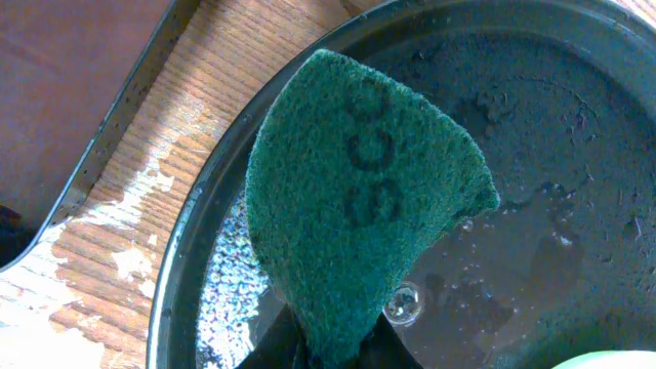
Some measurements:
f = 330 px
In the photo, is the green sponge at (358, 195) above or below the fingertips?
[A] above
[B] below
A
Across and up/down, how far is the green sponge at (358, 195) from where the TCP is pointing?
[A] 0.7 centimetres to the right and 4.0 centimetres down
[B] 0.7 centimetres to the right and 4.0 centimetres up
B
